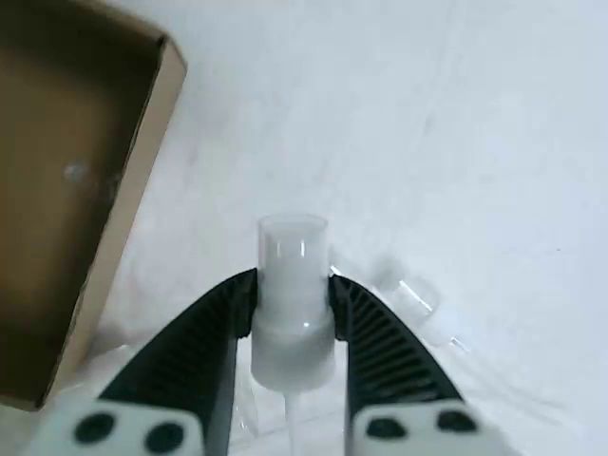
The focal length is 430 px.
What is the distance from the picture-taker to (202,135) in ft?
0.703

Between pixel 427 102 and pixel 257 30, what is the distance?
93 millimetres

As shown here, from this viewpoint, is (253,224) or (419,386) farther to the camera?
(253,224)

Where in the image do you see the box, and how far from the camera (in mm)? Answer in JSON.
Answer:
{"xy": [143, 142], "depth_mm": 178}

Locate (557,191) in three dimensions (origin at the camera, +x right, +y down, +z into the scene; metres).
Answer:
(0.136, -0.020, 0.237)

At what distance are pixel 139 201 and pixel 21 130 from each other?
0.065 metres

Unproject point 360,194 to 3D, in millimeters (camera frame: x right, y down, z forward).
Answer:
(27, -18, 226)

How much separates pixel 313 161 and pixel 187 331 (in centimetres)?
13.7

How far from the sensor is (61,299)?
21.4 centimetres

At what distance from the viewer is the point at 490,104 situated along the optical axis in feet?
0.744

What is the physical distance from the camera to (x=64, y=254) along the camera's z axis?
0.701ft

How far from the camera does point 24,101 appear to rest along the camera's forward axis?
20.2cm

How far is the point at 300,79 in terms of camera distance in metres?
0.216

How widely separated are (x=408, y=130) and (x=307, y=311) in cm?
13.5

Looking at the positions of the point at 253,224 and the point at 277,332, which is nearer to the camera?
the point at 277,332

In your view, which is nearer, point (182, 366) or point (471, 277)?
point (182, 366)

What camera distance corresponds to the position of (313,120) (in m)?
0.219

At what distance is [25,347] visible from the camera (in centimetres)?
20.2
